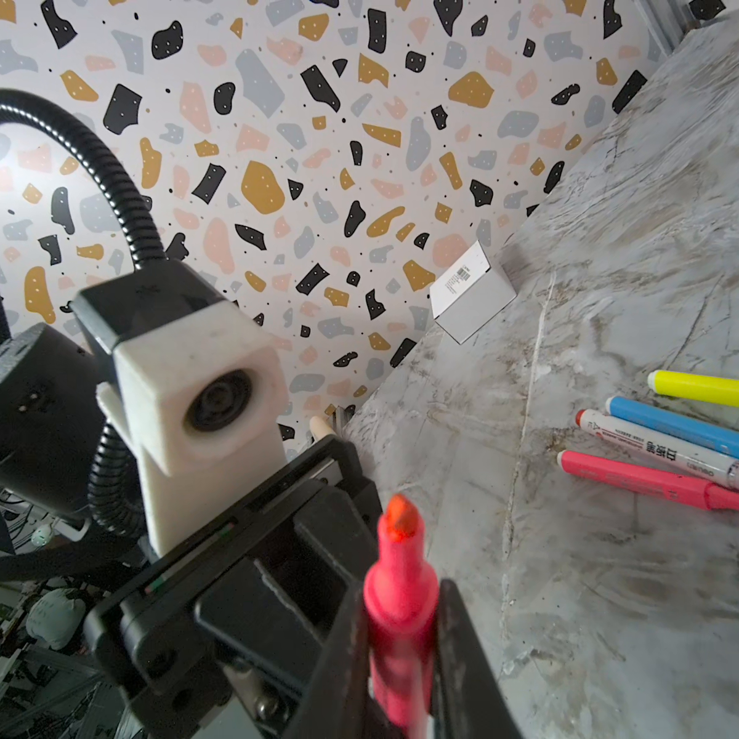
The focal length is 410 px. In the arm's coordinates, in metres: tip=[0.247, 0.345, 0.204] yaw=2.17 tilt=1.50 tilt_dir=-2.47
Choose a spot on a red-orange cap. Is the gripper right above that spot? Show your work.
Red-orange cap: at (404, 519)
Going straight down, the gripper lands: below the image
Offset right in the image ≈ 0.025 m
Offset up in the image ≈ -0.006 m (as if seen from straight overhead; perspective puts the point's pixel above the landing spot)
Image right, in the arm's axes = (cos(yaw), sin(yaw)) = (cos(2.17), sin(2.17)) = (-0.564, 0.826)
Image up, in the arm's axes = (-sin(yaw), cos(yaw)) = (-0.826, -0.564)
Move = offset right × image right + offset up × image up = 0.025 × (-0.564, 0.826) + (-0.006) × (-0.826, -0.564) = (-0.009, 0.024) m
Target = tip + move = (0.247, 0.345) + (-0.009, 0.024) = (0.238, 0.369) m
Length of the move = √((-0.009)² + 0.024²) = 0.026 m
Lined up (within 0.02 m)? 0.026 ≥ 0.02, so no
